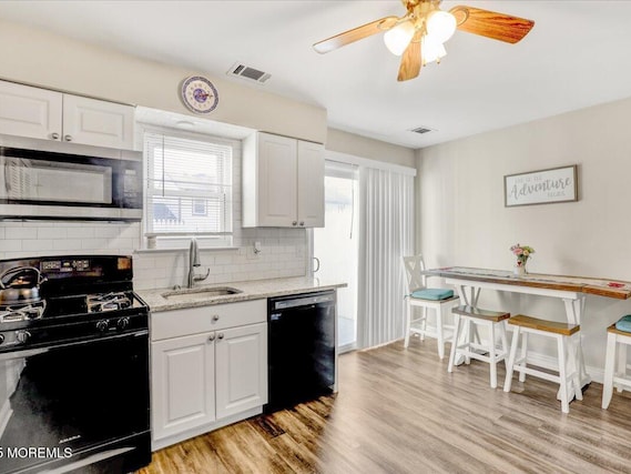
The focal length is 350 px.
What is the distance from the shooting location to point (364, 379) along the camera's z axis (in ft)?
10.5

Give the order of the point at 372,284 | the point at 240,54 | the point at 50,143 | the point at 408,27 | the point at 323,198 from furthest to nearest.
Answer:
the point at 372,284 → the point at 323,198 → the point at 240,54 → the point at 50,143 → the point at 408,27

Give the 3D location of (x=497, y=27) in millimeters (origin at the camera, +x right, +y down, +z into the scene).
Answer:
(827, -953, 1573)

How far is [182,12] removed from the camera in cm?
189

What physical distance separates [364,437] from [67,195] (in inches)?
93.4

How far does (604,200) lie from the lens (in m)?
3.12

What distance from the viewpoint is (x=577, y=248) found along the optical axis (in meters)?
3.28

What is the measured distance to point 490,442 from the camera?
7.31 feet

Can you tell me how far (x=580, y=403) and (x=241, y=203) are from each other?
126 inches

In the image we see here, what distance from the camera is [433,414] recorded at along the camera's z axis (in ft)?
8.43

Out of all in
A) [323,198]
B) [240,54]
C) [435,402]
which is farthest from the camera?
[323,198]

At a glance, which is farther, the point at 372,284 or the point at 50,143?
the point at 372,284

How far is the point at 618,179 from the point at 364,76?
8.02 ft

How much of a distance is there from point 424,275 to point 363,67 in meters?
2.49

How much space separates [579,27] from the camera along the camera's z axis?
78.2 inches

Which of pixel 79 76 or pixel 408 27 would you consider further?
pixel 79 76

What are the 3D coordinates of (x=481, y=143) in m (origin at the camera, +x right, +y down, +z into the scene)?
(1.93, -1.08, 4.01)

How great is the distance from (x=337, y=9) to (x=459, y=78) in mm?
1248

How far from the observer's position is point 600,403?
271cm

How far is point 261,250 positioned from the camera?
3.20 m

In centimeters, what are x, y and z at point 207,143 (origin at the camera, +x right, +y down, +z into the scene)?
(-91, -79, 294)

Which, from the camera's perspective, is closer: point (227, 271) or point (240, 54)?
point (240, 54)

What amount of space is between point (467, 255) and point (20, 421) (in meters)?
4.14
